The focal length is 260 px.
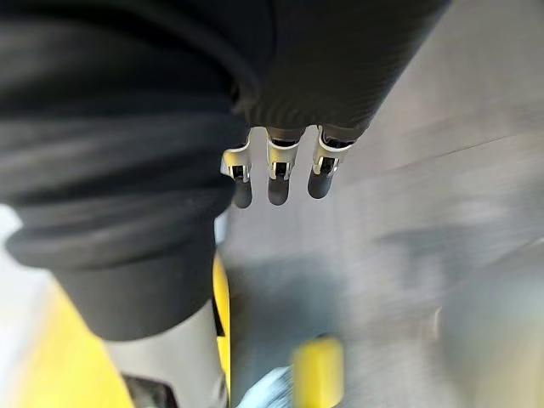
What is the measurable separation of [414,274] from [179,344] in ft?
1.754

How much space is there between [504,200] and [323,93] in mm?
561

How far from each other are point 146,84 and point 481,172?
611 millimetres

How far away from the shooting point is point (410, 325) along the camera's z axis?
472 mm

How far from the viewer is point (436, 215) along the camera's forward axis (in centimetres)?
49.9

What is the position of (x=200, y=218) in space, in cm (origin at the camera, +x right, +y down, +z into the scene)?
(-1.4, 0.1, 5.7)

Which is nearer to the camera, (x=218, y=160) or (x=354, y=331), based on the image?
(x=218, y=160)

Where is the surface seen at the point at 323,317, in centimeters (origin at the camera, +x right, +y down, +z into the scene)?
(12.8, 22.4, 55.4)

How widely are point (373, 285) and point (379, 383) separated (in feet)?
0.576

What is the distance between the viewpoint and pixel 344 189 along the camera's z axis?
608 millimetres

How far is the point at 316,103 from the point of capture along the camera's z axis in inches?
2.76

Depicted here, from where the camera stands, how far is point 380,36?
55mm

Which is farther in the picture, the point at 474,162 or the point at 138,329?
the point at 474,162

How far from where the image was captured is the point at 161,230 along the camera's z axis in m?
0.050

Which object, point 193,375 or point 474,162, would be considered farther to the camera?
point 474,162

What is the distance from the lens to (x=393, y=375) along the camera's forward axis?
1.519 ft

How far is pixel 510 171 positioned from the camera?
45.5cm

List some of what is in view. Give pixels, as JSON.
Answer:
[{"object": "pedal", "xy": [319, 374]}]
